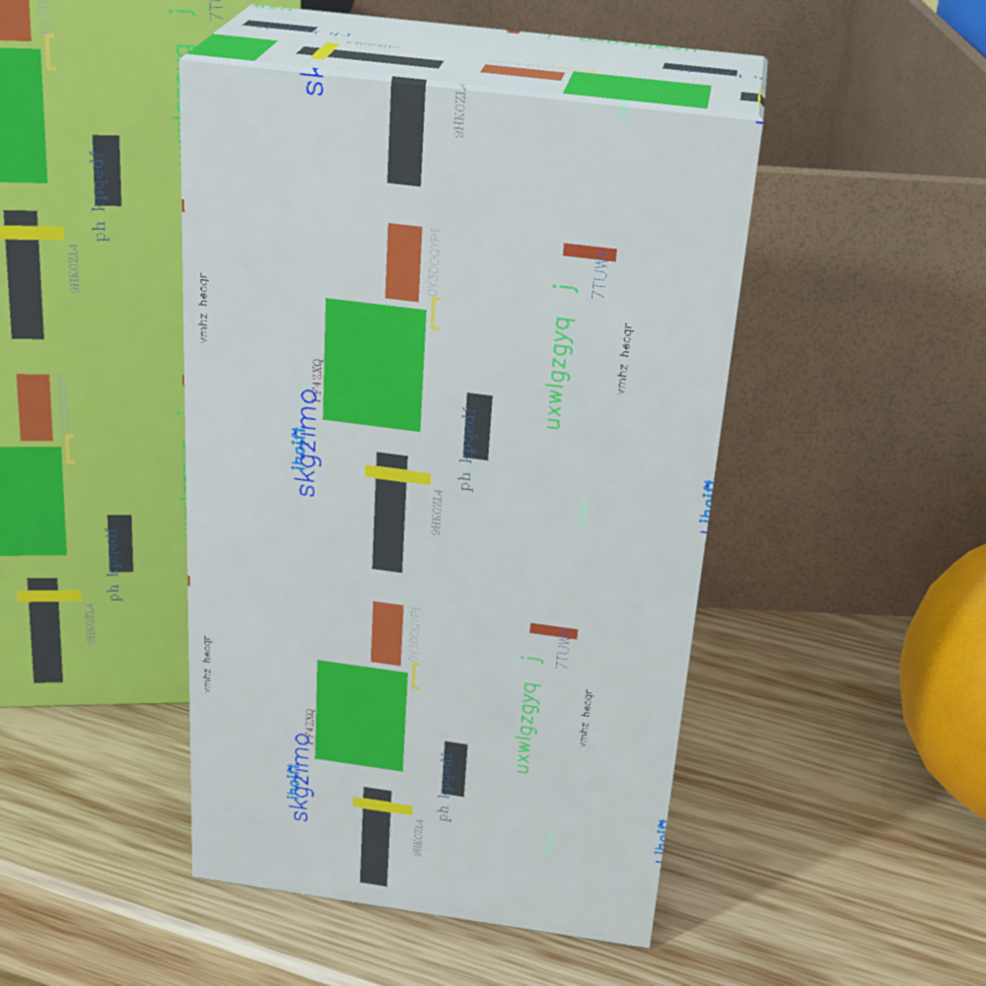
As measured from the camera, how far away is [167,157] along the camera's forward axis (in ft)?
1.174

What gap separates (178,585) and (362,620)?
0.088 m

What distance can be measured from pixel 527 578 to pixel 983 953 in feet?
0.420

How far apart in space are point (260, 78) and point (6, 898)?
18.2cm

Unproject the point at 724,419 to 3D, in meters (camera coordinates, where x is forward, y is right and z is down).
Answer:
(0.449, 0.058, -0.019)

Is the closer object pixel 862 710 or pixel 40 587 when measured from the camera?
pixel 40 587

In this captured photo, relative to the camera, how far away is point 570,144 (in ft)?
0.929

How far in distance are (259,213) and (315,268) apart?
0.042 feet

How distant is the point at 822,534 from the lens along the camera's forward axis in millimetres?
465

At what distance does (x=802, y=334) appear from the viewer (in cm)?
43.9

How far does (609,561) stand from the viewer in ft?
1.037

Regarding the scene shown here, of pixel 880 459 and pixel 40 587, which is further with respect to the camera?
pixel 880 459

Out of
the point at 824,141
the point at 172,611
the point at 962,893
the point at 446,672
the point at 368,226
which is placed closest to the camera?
the point at 368,226

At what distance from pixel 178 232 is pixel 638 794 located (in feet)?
0.481

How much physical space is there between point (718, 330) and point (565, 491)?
4.0cm

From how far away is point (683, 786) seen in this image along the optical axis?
404 mm

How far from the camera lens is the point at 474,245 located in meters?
0.293

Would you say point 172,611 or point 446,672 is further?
point 172,611

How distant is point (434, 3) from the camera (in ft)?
2.266

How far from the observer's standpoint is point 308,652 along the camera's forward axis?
1.099 feet

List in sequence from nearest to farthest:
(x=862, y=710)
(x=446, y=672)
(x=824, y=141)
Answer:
(x=446, y=672), (x=862, y=710), (x=824, y=141)

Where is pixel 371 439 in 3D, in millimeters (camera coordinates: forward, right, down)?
(313, -21, -9)

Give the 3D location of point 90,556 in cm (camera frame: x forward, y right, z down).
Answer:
(39.7, -9.0, 1.4)
